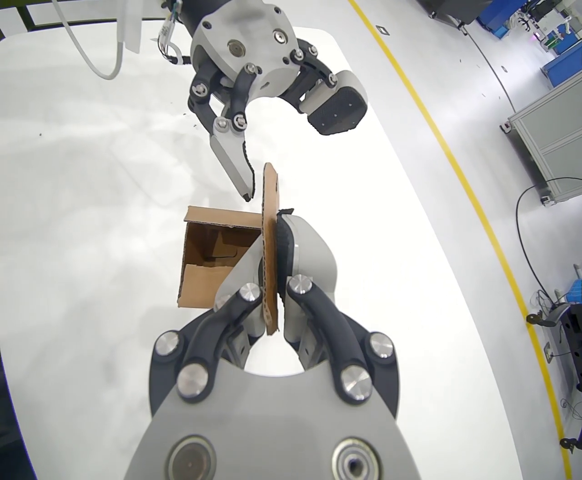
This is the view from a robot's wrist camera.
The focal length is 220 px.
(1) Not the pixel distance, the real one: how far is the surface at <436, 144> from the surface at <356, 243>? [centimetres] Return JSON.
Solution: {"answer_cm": 181.5}
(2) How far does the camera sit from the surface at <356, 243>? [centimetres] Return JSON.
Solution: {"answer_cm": 32.8}
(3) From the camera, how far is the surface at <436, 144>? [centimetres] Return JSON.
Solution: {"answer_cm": 158.4}
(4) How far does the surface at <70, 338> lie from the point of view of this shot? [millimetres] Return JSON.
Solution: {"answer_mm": 215}
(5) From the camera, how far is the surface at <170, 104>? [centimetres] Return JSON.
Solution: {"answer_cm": 30.8}
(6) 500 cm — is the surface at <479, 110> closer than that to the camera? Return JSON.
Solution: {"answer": true}
